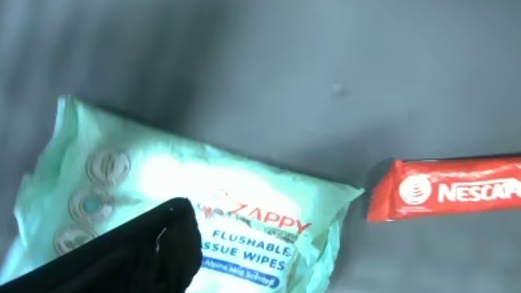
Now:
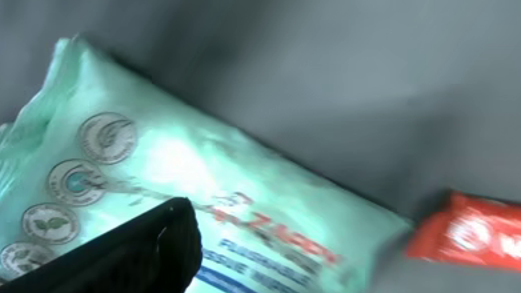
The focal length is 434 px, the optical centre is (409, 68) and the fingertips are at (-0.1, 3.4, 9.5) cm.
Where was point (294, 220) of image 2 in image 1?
[267, 202]
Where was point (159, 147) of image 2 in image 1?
[149, 166]
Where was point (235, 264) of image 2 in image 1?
[228, 249]
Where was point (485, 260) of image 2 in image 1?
[431, 208]
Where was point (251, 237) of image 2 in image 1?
[236, 223]
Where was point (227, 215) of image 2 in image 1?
[213, 208]
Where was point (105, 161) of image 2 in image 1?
[110, 184]
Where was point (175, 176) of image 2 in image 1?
[166, 185]
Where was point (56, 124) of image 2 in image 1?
[67, 165]
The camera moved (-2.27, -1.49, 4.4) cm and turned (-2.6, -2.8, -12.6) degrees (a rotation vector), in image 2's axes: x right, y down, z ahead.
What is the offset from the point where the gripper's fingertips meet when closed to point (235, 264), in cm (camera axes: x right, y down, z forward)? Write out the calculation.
Match in image 1: (228, 249)
Lens distortion: small
Corrected for the turn = (228, 249) rotated by (2.6, 2.8, 12.6) degrees = (223, 183)
Parallax in y = 183 - 264 = -81 px
Pixels from centre = 183 - 68 = 115 px
Depth = (focal length * move down - pixels from centre * move ahead) / parallax = (434 * (-1.49) - 115 * 4.4) / (-81) = (-646.66 - 506) / (-81) = -1152.66 / (-81) = 14.2 cm
Right of the camera = (x - centre x) * depth / focal length = (235 - 409) * 14.2 / 434 = -5.7 cm
Down from the camera = (y - centre y) * depth / focal length = (264 - 68) * 14.2 / 434 = 6.4 cm
From the fingertips = (right, down, depth) - fingertips = (-5.7, 6.4, 14.2) - (-0.1, 3.4, 9.5) = (-5.6, 3.0, 4.7) cm
Would the fingertips close on that exact spot? no
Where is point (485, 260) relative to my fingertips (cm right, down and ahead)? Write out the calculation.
Match in image 1: (431, 208)
Lens distortion: small
Corrected for the turn = (431, 208) rotated by (2.6, 2.8, 12.6) degrees = (423, 191)
Parallax in y = 191 - 260 = -69 px
Pixels from centre = 191 - 68 = 123 px
Depth = (focal length * move down - pixels from centre * move ahead) / parallax = (434 * (-1.49) - 123 * 4.4) / (-69) = (-646.66 - 541.2) / (-69) = -1187.86 / (-69) = 17.2 cm
Right of the camera = (x - centre x) * depth / focal length = (485 - 409) * 17.2 / 434 = 3.0 cm
Down from the camera = (y - centre y) * depth / focal length = (260 - 68) * 17.2 / 434 = 7.6 cm
From the fingertips = (right, down, depth) - fingertips = (3.0, 7.6, 17.2) - (-0.1, 3.4, 9.5) = (3.1, 4.2, 7.7) cm
Would the fingertips close on that exact spot? no
